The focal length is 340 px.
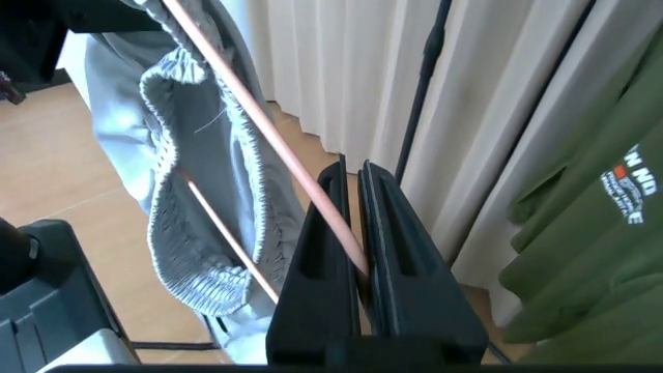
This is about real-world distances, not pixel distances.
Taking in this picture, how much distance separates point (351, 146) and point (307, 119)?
234mm

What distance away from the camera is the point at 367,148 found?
1.284 meters

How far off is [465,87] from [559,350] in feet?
1.774

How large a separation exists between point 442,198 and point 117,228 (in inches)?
46.59

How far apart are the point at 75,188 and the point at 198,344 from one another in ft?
3.079

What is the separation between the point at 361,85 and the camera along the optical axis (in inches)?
42.24

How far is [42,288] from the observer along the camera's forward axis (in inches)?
15.86

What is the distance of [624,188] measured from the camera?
1.174 feet

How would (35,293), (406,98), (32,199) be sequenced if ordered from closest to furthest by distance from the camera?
(35,293) → (406,98) → (32,199)

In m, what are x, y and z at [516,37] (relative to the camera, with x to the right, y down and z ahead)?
(0.356, -0.278, 0.626)

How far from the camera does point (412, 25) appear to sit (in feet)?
2.657

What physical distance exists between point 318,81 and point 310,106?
4.72 inches

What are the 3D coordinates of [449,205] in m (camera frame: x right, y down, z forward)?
(0.366, 0.061, 1.012)

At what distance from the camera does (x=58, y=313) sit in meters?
0.383

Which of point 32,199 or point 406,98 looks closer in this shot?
point 406,98

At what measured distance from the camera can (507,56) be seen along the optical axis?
654 millimetres

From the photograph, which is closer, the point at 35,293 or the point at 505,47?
the point at 35,293

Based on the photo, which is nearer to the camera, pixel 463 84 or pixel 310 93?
pixel 463 84

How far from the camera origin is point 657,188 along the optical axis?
316 mm

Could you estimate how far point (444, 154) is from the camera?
35.98 inches

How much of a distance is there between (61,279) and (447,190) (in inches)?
35.47

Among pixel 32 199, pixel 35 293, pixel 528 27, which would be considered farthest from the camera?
pixel 32 199

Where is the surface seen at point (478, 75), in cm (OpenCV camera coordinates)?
(32.5, -23.8, 72.2)
